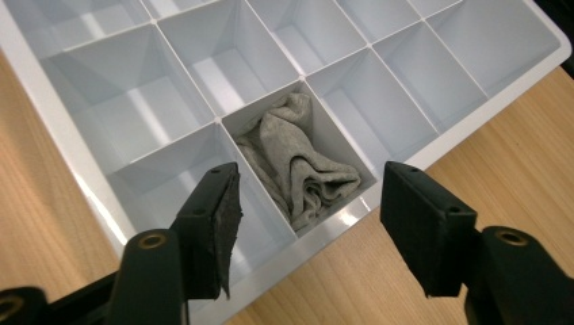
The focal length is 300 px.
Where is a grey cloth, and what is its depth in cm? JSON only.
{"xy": [307, 180], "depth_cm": 16.4}
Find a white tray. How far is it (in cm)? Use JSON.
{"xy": [148, 73], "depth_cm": 20.6}
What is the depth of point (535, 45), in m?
0.216
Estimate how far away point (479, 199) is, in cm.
24.9
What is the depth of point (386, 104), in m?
0.215
